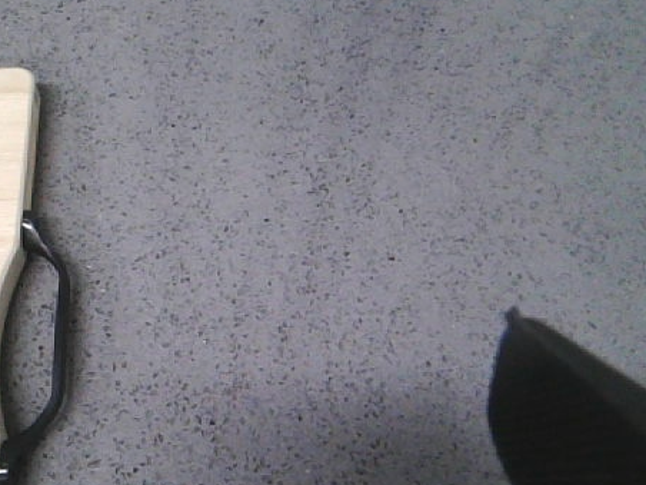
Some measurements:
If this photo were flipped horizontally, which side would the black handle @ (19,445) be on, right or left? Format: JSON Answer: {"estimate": "right"}
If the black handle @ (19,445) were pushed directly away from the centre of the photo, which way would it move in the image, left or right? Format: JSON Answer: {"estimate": "left"}
